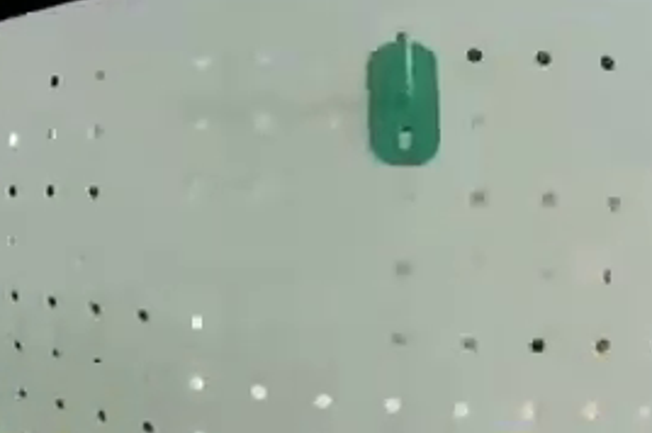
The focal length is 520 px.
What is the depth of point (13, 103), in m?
0.229
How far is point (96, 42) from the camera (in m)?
0.213
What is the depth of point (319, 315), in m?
0.187
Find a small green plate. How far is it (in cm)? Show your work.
Position in the image: (400, 100)
Edges: (368, 98), (439, 98)
Size in the image = 439 - 368 = 71 px
Actual size ≈ 2.5 cm
Depth = focal length * actual size / size in the image = 520 * 2.5 / 71 = 18.3 cm
